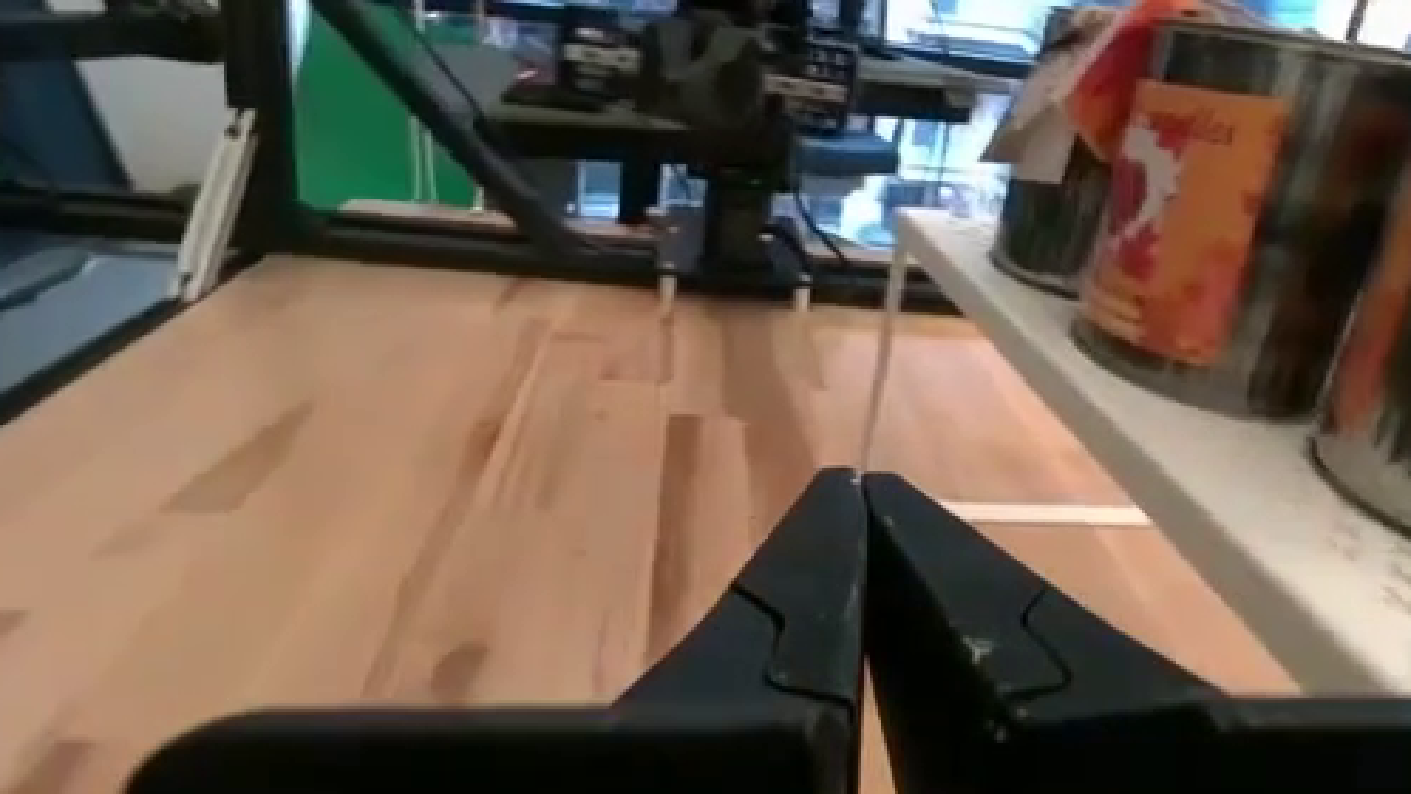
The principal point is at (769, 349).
> Using the camera axes x right, y down, z forward, what are the x, y, z coordinates of the orange label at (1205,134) in cm?
(10.2, -5.1, 22.1)
